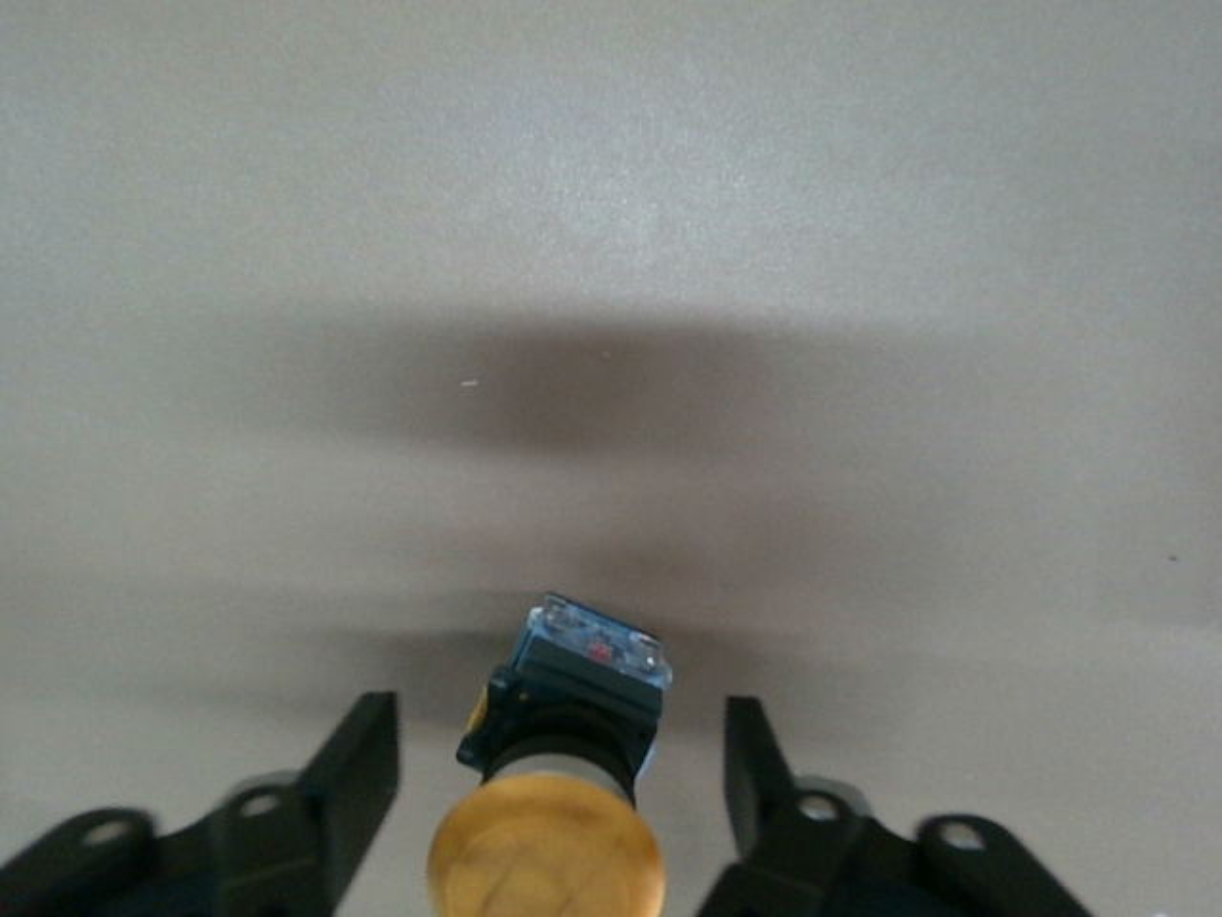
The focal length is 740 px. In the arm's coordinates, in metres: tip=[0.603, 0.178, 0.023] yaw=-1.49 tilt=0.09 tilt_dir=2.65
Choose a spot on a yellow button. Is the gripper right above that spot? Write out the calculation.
Yellow button: at (552, 803)
Going straight down, the gripper lands at: (578, 670)
Offset right in the image: about 0.002 m
Offset up in the image: about 0.018 m (as if seen from straight overhead; perspective puts the point's pixel below the landing spot)
Image right, in the arm's axes = (cos(yaw), sin(yaw)) = (cos(-1.49), sin(-1.49)) = (0.081, -0.997)
Image up, in the arm's axes = (-sin(yaw), cos(yaw)) = (0.997, 0.081)
Move = offset right * image right + offset up * image up = 0.002 * (0.081, -0.997) + 0.018 * (0.997, 0.081) = (0.018, -0.001) m
New position = tip + move = (0.603, 0.178) + (0.018, -0.001) = (0.621, 0.177) m
Distance to move = sqrt(0.018^2 + (-0.001)^2) = 0.018 m
Lined up (within 0.02 m)? 0.018 < 0.02, so yes
